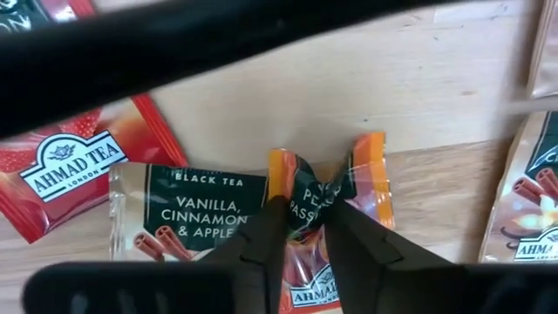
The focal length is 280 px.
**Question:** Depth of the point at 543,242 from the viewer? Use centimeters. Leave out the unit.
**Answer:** 11.6

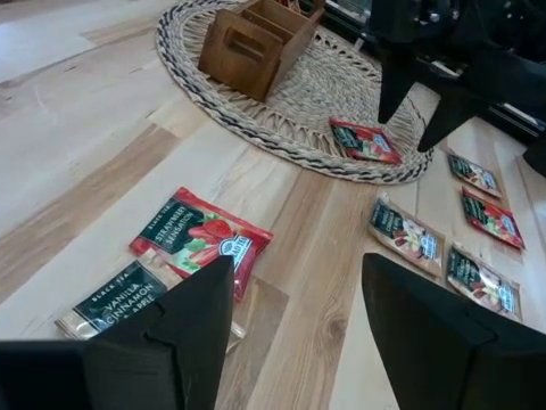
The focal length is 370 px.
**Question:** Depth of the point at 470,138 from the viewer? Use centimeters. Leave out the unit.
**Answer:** 58.1

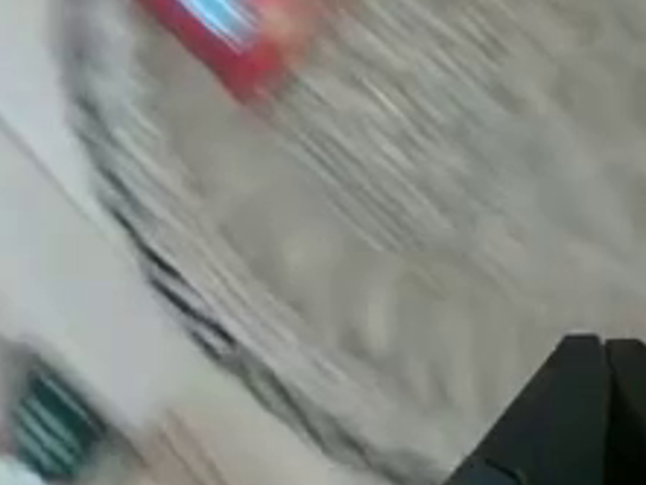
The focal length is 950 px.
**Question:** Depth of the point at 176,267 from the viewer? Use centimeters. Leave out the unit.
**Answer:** 32.3

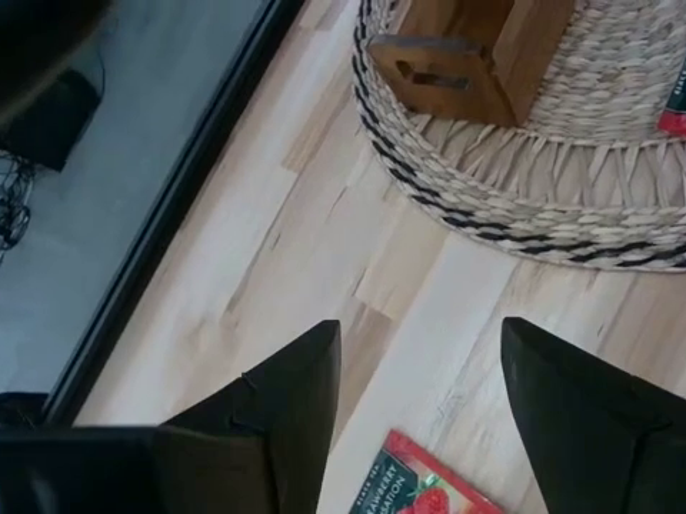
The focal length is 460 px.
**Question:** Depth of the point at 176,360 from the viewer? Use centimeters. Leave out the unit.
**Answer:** 36.0

